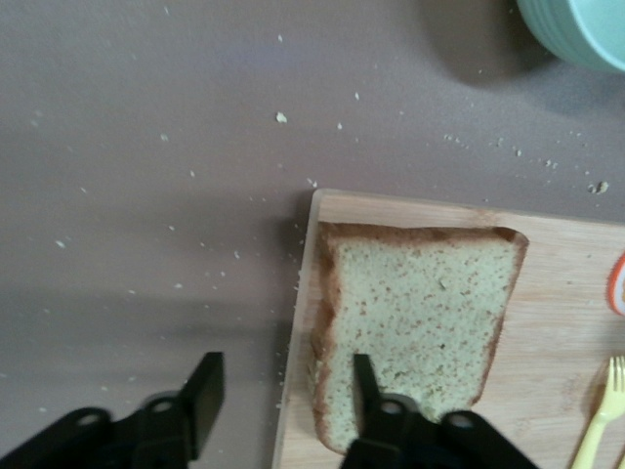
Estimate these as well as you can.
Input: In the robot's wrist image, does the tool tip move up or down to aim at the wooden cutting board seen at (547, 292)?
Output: Up
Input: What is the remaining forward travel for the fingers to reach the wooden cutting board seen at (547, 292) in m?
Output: 0.079 metres
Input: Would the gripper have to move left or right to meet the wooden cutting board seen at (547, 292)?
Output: Right
